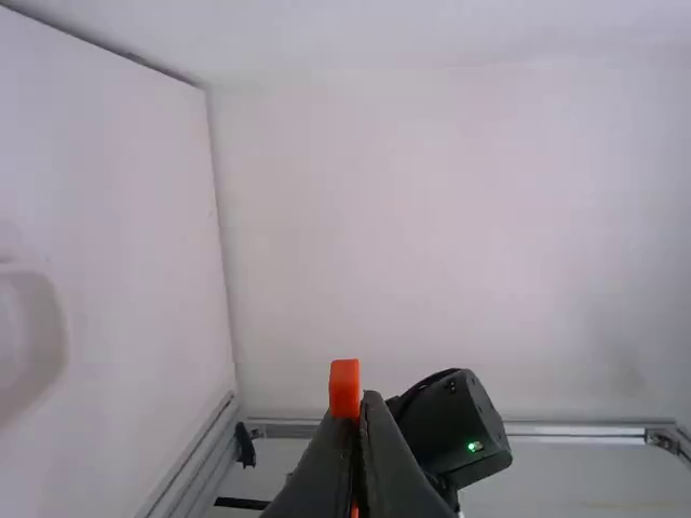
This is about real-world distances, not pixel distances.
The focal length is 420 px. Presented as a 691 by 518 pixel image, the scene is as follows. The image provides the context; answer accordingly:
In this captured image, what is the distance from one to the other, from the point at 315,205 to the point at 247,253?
0.636 ft

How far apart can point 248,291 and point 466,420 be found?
793 millimetres

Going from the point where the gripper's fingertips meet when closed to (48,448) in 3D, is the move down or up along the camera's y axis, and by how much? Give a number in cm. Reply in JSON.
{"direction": "down", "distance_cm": 17.4}

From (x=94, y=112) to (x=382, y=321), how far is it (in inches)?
26.29

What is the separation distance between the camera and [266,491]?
927 millimetres

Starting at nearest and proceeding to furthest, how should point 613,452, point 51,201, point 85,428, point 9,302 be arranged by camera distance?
1. point 9,302
2. point 51,201
3. point 85,428
4. point 613,452

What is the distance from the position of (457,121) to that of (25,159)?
71.8cm

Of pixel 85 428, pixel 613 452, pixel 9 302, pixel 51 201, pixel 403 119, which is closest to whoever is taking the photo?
pixel 9 302

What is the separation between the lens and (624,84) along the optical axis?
81.0cm

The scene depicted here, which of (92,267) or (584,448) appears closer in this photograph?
(92,267)

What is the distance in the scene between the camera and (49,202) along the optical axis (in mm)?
478

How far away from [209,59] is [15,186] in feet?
1.28

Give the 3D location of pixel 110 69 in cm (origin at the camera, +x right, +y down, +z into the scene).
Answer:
(-34.6, -27.4, 59.1)

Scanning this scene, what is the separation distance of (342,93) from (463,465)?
30.68 inches

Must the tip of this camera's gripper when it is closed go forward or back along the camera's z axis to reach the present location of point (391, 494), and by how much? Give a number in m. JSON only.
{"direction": "back", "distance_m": 0.039}

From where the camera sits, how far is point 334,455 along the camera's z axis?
0.07m

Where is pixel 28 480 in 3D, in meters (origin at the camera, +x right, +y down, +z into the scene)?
(-0.347, 0.232, 0.446)

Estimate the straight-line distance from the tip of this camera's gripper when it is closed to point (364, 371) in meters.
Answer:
0.93

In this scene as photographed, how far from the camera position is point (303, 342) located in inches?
39.19

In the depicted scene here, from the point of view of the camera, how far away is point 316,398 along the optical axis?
1024 mm

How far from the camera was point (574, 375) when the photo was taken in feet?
3.09

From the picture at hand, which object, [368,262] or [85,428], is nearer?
[85,428]

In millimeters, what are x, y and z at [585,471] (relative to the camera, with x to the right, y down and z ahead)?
(504, 454, 910)

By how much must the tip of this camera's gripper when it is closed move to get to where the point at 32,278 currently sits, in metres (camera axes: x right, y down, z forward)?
(-0.322, -0.019, 0.322)

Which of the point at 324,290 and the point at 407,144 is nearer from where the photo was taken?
the point at 407,144

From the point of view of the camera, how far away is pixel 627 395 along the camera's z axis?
0.94 m

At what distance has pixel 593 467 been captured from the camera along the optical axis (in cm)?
91.4
